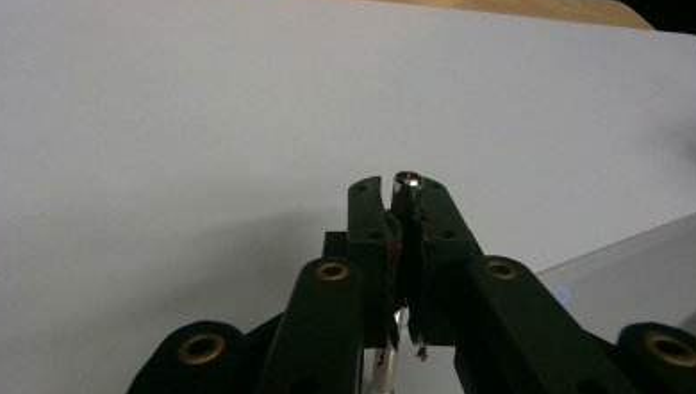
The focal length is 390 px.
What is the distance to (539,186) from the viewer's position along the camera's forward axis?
0.20 metres

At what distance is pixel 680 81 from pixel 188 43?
1.392 ft

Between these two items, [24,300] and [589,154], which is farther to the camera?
[589,154]

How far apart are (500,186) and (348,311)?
0.15m

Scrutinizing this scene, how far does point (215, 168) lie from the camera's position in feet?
0.48

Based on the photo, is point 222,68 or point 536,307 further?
point 222,68

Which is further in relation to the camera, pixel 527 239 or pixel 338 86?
pixel 338 86

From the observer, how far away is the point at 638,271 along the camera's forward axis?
0.18 m

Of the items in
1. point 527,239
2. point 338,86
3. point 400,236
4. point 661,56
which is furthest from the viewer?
point 661,56

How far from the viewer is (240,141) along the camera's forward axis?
15.5cm

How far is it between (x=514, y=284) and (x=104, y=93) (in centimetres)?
15.7

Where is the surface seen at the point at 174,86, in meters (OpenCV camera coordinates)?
(-0.072, -0.046, 0.162)

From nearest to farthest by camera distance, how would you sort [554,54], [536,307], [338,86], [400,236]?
1. [536,307]
2. [400,236]
3. [338,86]
4. [554,54]

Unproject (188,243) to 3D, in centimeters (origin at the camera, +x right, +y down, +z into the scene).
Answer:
(-5.1, 1.5, 12.6)

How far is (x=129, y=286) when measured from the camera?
113 mm

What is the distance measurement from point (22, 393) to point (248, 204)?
7.7 centimetres

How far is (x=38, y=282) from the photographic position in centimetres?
10.7

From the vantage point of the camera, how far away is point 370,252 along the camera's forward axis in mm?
78

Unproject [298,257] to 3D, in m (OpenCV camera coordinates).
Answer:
(-0.017, 0.021, 0.135)

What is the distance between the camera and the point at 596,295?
0.17 m

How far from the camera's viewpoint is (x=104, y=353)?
0.336 ft

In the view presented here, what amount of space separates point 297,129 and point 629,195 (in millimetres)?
193

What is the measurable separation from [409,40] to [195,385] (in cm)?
23.3
